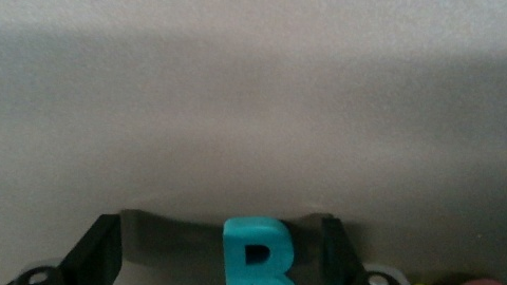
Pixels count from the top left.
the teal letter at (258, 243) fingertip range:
2.5 centimeters.
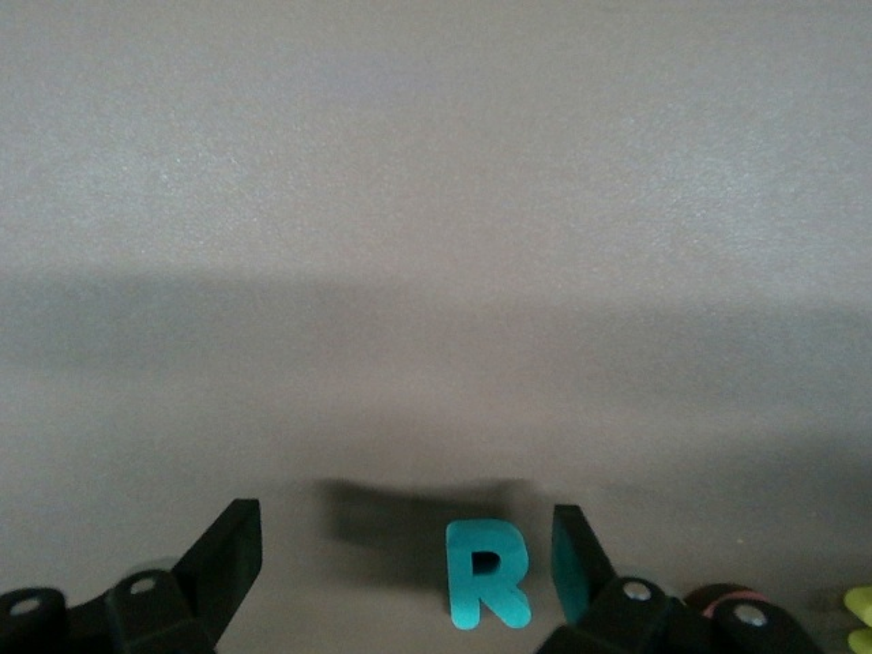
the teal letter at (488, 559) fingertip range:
2.7 centimeters.
